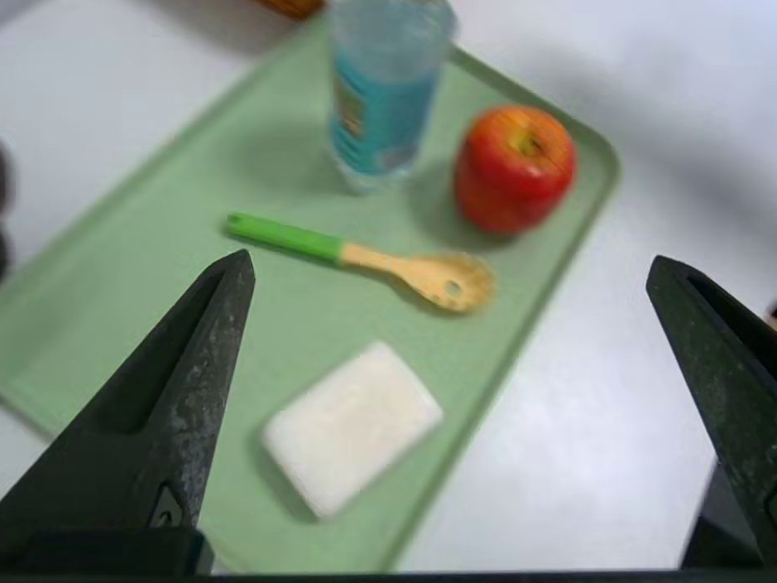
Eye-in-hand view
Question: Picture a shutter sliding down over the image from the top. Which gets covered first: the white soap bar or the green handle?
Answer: The green handle

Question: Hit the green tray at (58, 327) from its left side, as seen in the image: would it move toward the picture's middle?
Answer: Yes

